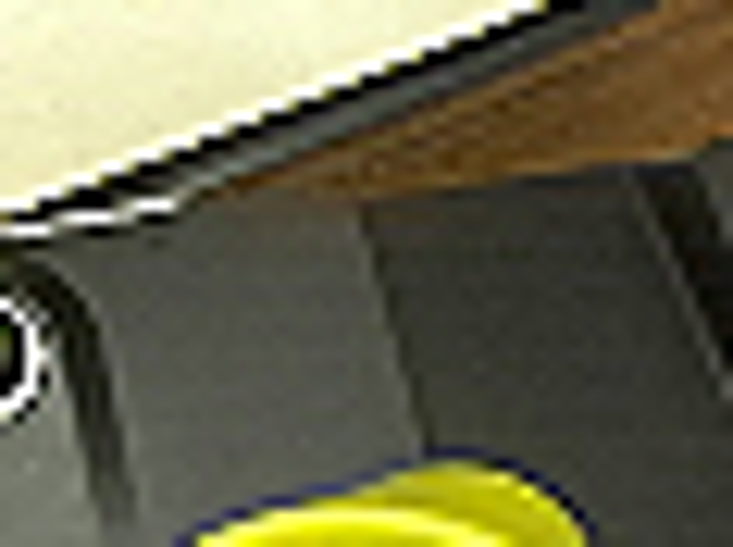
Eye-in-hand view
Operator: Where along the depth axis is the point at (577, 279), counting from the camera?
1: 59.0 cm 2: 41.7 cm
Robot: 1
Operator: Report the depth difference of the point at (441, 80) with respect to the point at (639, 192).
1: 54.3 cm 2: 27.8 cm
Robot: 2
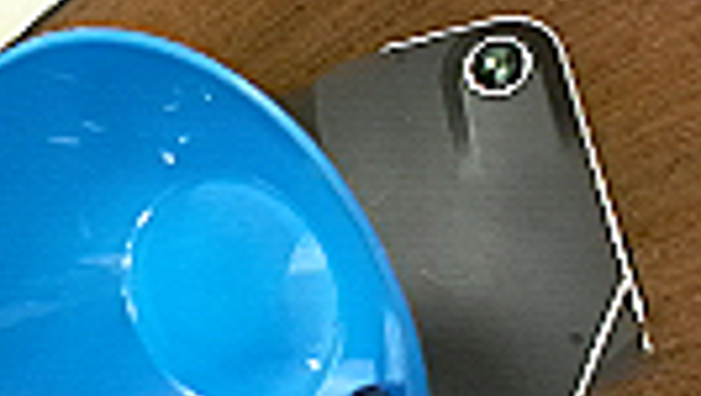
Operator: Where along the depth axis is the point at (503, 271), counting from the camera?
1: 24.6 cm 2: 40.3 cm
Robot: 2
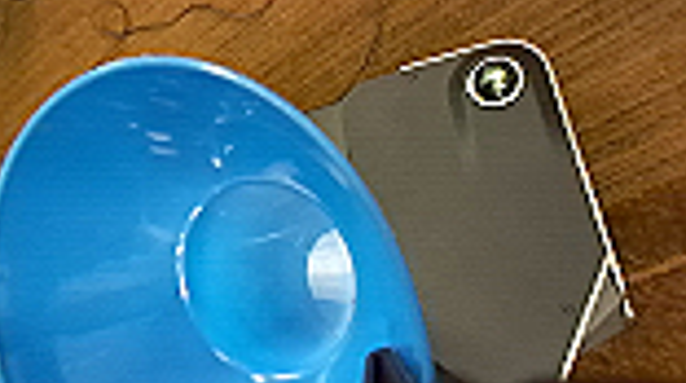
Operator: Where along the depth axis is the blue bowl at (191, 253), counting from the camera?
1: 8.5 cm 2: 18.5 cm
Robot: 2
